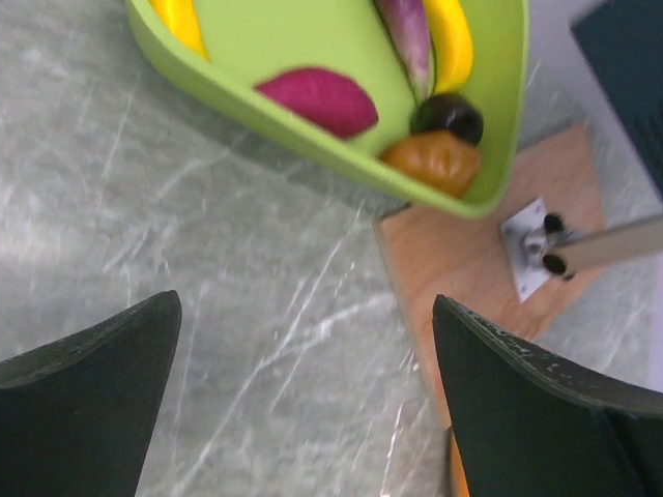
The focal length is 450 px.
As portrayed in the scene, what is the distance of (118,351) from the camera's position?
102 mm

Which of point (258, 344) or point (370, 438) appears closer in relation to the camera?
point (258, 344)

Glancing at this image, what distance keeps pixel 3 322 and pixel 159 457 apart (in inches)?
5.06

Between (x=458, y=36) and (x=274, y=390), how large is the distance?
380 millimetres

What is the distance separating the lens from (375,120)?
0.36m

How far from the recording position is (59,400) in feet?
0.26

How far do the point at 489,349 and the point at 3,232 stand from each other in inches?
10.59

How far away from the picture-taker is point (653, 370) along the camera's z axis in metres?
0.80

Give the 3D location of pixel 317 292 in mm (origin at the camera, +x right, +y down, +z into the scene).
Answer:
(-12, 37, 375)

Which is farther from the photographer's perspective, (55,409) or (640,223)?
(640,223)

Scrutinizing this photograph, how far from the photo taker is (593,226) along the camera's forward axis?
0.66m

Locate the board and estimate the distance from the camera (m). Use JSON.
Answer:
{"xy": [477, 268], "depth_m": 0.487}

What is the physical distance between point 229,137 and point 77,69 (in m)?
0.10

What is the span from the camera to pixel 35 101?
0.26 m

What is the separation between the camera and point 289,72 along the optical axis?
1.077 feet

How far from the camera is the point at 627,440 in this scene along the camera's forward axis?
5.3cm

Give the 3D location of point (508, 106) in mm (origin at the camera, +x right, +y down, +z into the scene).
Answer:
(171, -138, 435)

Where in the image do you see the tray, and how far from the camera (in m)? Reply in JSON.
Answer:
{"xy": [300, 31], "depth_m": 0.376}

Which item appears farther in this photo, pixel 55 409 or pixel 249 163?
pixel 249 163
